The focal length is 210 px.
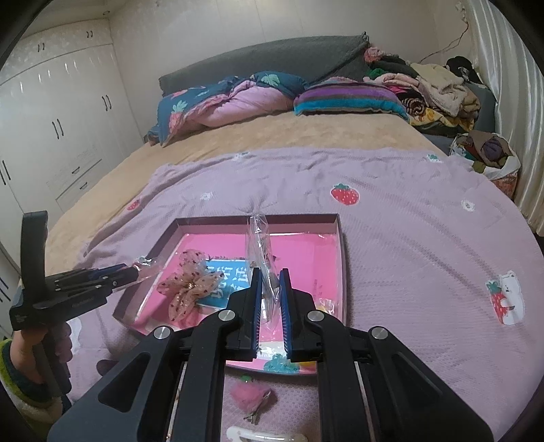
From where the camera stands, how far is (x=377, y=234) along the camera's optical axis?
0.959 feet

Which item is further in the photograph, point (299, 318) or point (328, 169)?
point (328, 169)

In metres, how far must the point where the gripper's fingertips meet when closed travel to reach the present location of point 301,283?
0.149

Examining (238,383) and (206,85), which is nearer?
(238,383)

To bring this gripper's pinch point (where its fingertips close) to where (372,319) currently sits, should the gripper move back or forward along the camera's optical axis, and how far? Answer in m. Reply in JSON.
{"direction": "forward", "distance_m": 0.071}

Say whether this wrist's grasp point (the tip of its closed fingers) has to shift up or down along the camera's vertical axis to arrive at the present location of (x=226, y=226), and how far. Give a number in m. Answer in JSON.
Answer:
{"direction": "up", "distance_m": 0.032}

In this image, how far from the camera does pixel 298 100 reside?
39.36 inches

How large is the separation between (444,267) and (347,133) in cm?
62.2

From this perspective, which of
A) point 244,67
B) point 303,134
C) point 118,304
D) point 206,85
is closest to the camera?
point 118,304

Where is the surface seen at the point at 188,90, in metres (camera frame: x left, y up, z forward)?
(0.565, 0.925, 1.162)

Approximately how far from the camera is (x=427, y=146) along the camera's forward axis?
0.524 m

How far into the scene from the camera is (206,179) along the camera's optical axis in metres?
0.553

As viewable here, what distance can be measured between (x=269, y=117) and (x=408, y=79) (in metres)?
1.083

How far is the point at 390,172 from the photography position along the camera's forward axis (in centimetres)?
42.1

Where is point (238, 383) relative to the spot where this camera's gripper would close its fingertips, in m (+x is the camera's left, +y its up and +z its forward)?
(0.036, -0.136, 0.047)

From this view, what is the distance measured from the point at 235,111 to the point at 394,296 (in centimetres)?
122.2

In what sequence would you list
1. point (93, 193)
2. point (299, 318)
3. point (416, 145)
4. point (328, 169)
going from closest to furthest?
point (299, 318)
point (328, 169)
point (416, 145)
point (93, 193)

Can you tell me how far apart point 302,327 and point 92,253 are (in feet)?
1.791

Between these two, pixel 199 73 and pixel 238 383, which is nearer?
pixel 238 383

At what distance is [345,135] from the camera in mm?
675

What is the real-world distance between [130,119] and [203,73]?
51.89 inches

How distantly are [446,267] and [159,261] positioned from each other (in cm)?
46.3

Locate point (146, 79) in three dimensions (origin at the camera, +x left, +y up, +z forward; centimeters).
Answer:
(152.8, 179.4, 178.2)

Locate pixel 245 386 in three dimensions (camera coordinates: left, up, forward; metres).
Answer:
(0.023, -0.153, 0.152)

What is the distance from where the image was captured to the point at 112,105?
5.773ft

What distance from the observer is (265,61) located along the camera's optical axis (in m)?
1.504

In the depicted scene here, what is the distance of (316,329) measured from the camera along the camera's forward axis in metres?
0.070
